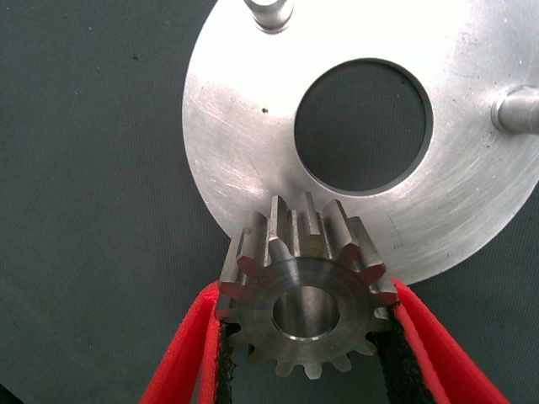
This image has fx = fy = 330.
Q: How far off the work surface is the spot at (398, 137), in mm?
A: About 0 mm.
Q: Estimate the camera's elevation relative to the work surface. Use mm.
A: About 130 mm.
